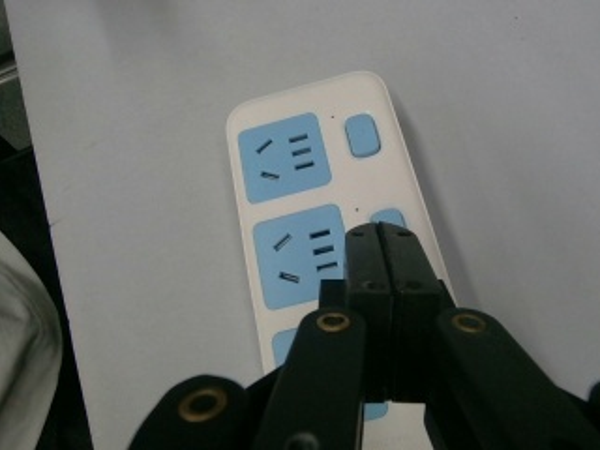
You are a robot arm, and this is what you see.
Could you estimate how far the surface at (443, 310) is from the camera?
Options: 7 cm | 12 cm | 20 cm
7 cm
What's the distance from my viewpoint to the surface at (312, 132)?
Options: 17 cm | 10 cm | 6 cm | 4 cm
17 cm
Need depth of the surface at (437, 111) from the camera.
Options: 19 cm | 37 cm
19 cm
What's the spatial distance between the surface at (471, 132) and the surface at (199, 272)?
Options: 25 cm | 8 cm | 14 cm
14 cm
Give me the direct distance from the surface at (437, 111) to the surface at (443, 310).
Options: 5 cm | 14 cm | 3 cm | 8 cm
14 cm
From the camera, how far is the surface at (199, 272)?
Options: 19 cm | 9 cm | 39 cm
19 cm
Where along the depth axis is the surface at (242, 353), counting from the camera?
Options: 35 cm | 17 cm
17 cm
